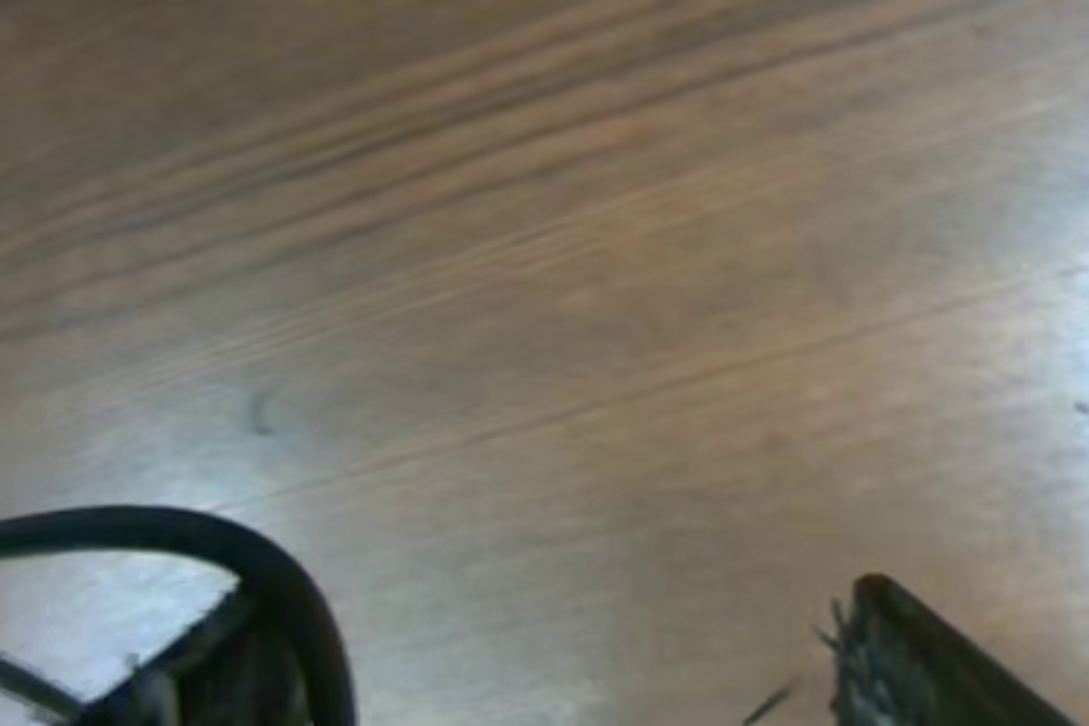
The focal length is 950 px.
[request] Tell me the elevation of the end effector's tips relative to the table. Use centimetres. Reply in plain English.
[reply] The fingertips are 15.4 centimeters off the table.
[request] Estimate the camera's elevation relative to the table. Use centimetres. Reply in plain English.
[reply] The lens's height over the table is 22.7 centimeters.
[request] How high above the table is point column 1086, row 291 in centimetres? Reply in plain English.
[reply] Measured up from the table, point column 1086, row 291 is at 0.0 centimeters.
